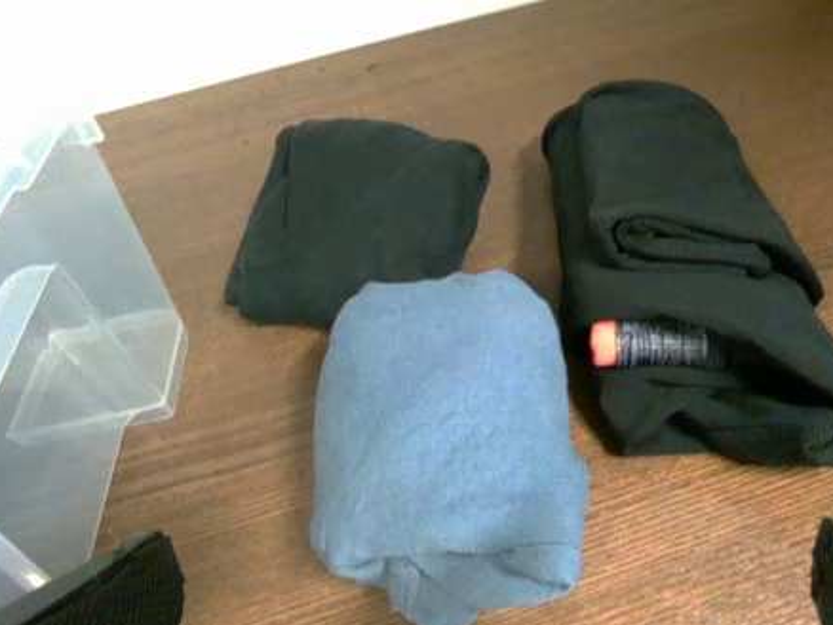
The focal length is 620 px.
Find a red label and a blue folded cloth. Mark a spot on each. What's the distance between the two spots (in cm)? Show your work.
Red label: at (605, 344), depth ≈ 24.4 cm
Blue folded cloth: at (438, 428), depth ≈ 19.3 cm
Offset in the image plane ≈ 6.8 cm
Depth offset = 24.4 - 19.3 = 5.1 cm
Total distance = sqrt(offset in the image plane^2 + depth offset^2) = sqrt(6.8^2 + 5.1^2) = 8.5 cm
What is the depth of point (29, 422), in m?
0.208
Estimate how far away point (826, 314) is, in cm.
29.1
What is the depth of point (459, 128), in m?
0.445
